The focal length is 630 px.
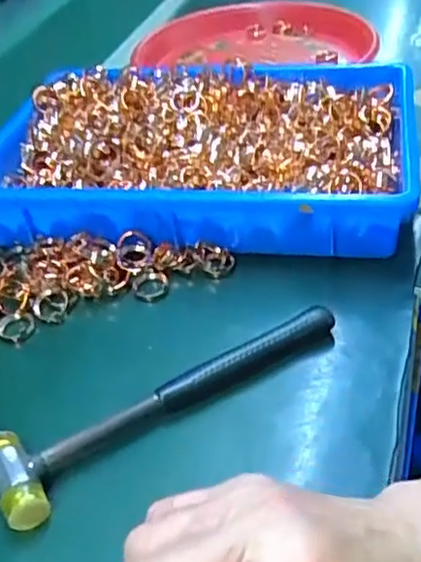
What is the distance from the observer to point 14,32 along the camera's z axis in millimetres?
1104

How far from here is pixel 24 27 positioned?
112.2cm

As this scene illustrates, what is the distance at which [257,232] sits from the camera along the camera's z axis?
49.1 cm

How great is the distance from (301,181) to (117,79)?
0.243 metres

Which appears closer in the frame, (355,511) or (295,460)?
(355,511)

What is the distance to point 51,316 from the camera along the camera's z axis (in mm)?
486

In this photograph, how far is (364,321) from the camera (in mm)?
448

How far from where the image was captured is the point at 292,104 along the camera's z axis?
0.602 meters

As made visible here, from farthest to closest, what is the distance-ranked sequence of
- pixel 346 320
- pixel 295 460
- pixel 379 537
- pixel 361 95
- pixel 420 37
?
pixel 420 37 > pixel 361 95 > pixel 346 320 > pixel 295 460 > pixel 379 537

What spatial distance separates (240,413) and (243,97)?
1.114 feet

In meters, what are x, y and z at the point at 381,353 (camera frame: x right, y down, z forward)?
(0.118, 0.050, 0.422)

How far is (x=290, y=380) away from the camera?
407 mm

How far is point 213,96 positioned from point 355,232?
0.712 ft

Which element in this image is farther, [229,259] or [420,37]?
[420,37]

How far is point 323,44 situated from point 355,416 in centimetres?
54.3

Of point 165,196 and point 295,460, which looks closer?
point 295,460

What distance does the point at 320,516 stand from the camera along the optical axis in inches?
7.52

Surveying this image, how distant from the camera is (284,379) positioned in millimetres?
407

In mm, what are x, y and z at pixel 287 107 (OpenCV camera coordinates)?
(73, -160, 602)

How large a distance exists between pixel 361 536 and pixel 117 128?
0.465 m

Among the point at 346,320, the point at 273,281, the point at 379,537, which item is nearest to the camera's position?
the point at 379,537

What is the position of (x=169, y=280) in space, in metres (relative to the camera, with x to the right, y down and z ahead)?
(-0.032, 0.000, 0.503)

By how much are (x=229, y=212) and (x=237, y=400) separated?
153 mm
